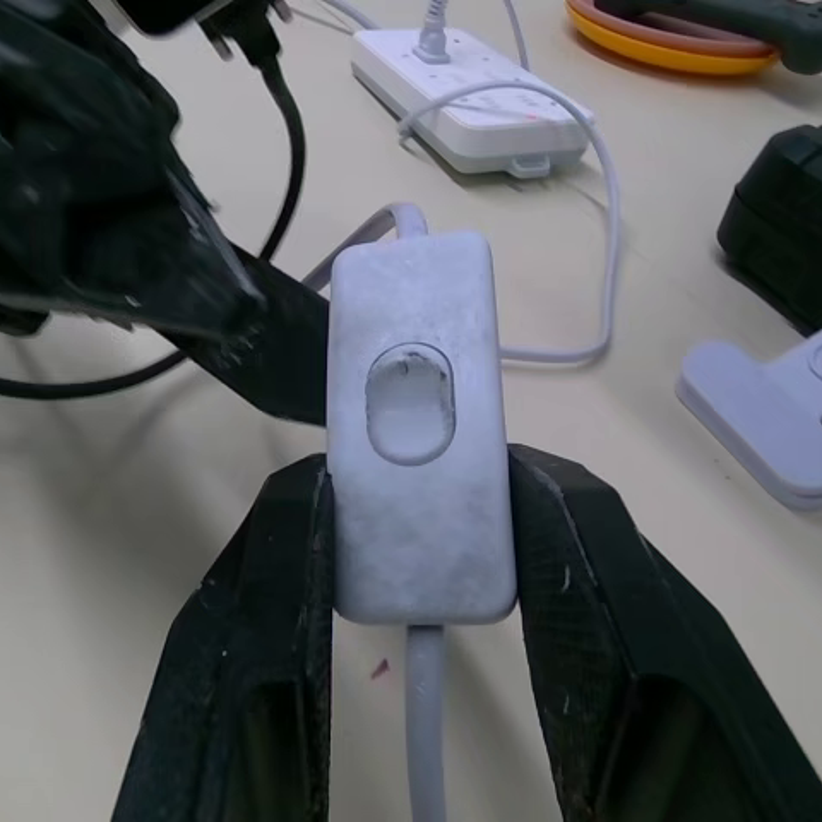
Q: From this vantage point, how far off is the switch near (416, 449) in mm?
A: The camera is 91 mm from the switch near (416, 449).
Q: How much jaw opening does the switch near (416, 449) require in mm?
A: About 12 mm, judging by the image.
